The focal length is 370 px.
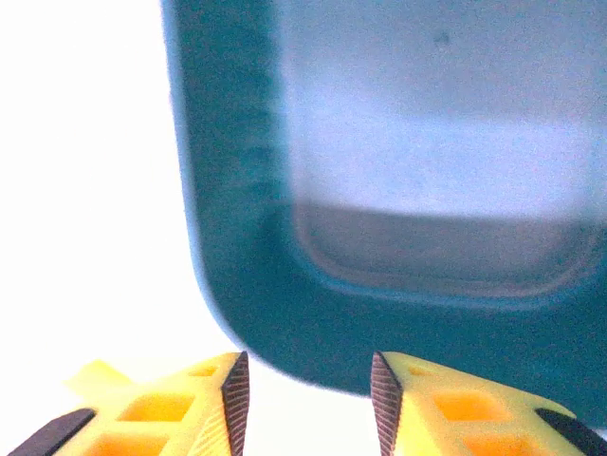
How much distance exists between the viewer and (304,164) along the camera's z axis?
0.175m

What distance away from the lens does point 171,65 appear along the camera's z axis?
112mm

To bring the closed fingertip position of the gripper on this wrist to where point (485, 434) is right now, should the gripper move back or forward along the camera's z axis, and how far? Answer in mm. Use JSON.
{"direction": "back", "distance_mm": 37}

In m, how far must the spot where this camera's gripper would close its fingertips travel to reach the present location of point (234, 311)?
0.052

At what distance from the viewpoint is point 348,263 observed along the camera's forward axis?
0.179m

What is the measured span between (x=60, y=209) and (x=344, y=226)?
0.600 feet

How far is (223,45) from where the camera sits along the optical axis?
13.2 centimetres

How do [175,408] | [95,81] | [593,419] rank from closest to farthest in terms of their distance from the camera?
[175,408] < [593,419] < [95,81]

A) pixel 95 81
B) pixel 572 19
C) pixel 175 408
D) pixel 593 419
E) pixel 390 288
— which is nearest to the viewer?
pixel 175 408

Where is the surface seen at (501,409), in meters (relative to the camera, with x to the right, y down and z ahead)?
(0.033, 0.030, 0.062)

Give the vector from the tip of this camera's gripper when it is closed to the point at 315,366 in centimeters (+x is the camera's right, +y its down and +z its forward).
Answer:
(0.2, 1.4, 4.1)

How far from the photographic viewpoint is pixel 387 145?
6.34 inches

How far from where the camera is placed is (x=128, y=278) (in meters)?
0.231

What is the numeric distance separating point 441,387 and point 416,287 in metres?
0.105

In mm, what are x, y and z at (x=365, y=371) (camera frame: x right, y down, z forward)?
(22, 51, 134)

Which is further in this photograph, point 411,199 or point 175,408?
point 411,199

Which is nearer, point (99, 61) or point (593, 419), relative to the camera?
point (593, 419)

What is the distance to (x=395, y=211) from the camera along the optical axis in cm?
16.6

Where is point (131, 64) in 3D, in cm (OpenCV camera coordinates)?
(-8.9, -8.5, 18.8)

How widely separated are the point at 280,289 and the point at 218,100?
8.1 centimetres

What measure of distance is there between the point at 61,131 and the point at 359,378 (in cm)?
21.2

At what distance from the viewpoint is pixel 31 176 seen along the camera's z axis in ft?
0.757

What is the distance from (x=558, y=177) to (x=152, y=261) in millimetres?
209

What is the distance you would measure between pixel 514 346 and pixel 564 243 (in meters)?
0.046

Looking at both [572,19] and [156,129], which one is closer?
[572,19]

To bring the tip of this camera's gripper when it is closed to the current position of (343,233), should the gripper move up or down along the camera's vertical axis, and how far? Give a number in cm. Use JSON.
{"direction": "up", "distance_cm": 3.4}

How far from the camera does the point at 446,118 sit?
150 mm
